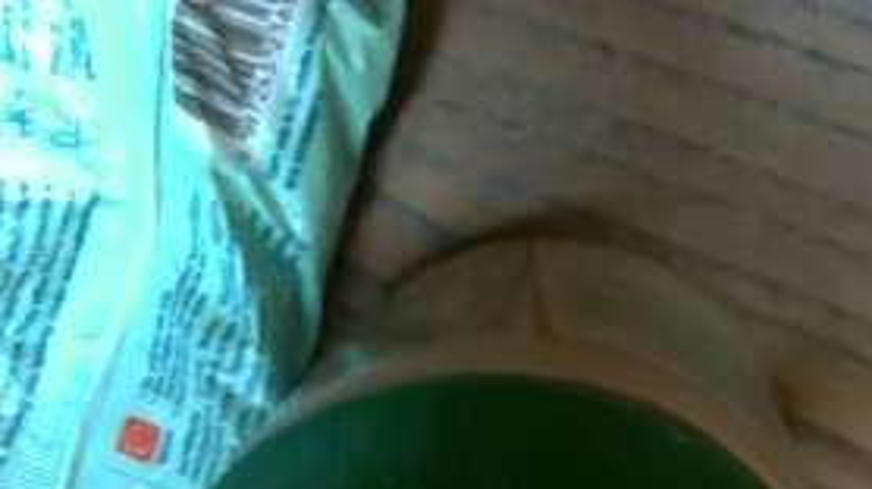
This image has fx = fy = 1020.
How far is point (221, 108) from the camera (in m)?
0.121
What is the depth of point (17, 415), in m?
0.134
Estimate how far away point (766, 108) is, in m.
0.138
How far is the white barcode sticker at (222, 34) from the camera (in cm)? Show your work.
Real size ≈ 1.3 cm
Endpoints: (174, 17), (284, 56)
Apparent size = √((284 - 174)² + (56 - 17)²) = 117 px
Depth = focal length × real size / apparent size = 1020 × 1.3 / 117 = 11.3 cm
